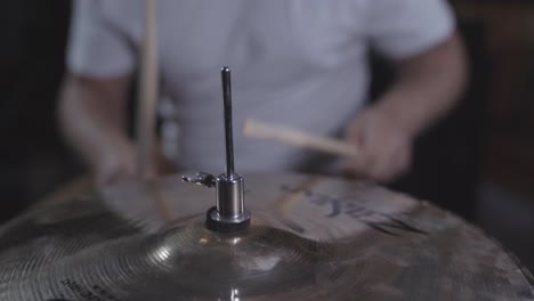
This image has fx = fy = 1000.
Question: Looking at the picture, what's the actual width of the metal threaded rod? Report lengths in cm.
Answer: 0.5 centimeters.

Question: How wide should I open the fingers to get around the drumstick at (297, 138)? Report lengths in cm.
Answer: 1.8 centimeters.

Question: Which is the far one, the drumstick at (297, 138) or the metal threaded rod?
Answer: The drumstick.

